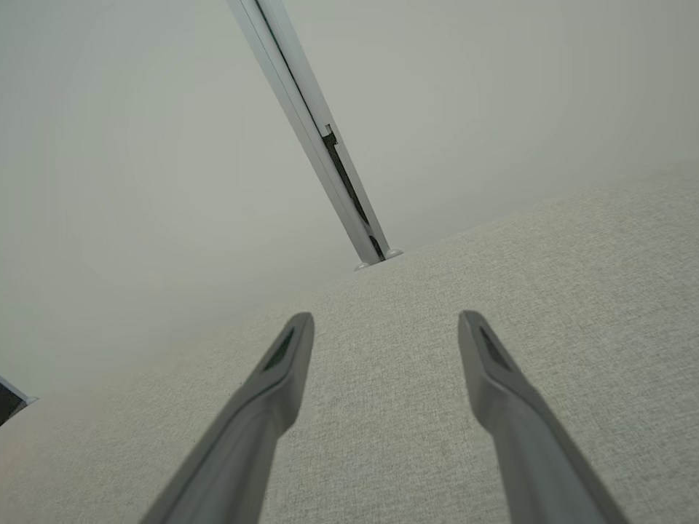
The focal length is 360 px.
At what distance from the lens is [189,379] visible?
1.265ft

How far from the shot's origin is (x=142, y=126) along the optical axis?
23.46 inches

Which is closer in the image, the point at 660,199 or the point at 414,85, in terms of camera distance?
the point at 660,199

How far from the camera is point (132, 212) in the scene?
26.53 inches

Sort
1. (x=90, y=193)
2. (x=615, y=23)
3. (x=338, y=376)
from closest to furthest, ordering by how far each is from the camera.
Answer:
(x=338, y=376)
(x=615, y=23)
(x=90, y=193)

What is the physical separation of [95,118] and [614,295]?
0.727 m

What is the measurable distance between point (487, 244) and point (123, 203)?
0.627 m

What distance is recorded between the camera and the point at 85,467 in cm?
34.2

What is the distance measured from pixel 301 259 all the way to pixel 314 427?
1.596 feet

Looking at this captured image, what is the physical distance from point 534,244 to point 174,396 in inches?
14.99

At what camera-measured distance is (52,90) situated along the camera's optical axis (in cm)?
56.4

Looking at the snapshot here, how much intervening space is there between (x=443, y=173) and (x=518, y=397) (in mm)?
594

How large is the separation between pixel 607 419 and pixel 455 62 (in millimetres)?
515

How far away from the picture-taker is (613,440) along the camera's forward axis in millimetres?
164

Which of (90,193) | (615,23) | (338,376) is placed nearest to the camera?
(338,376)

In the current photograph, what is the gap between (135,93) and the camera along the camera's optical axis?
0.570 meters

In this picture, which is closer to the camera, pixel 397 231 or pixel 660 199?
pixel 660 199

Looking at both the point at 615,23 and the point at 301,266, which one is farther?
the point at 301,266

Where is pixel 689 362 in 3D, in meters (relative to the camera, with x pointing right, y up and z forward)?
(0.184, -0.055, 0.175)

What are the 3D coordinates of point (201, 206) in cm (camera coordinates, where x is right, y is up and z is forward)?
(-26.4, 10.0, 66.8)

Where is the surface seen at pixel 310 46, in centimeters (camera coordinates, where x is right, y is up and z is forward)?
(-5.7, 31.7, 53.1)

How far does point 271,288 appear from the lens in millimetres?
751

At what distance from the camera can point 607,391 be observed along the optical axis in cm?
18.4
